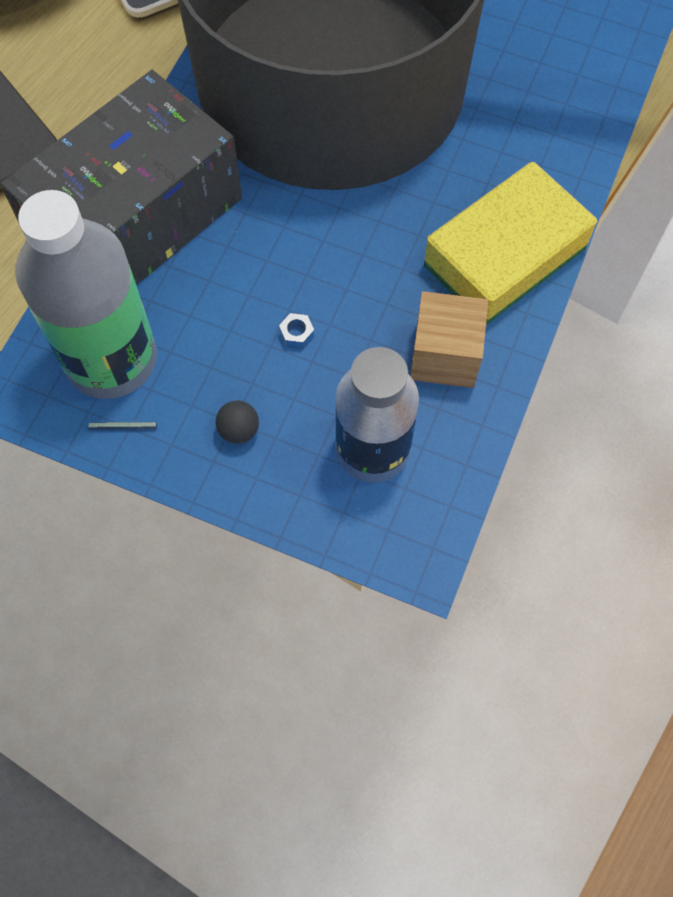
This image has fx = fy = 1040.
[INFO] farther from lens, the spot at [19, 751] or the bottle near [375, 415]: spot at [19, 751]
[INFO] the spot at [338, 81] depth (m): 0.617
[INFO] the sponge near [509, 240] distance from viewpoint (m): 0.664
[INFO] depth reading for the spot at [350, 17] (m): 0.773
[INFO] viewer distance to the box near [140, 172] (m): 0.644
[INFO] distance from camera to the spot at [666, 365] (m): 1.598
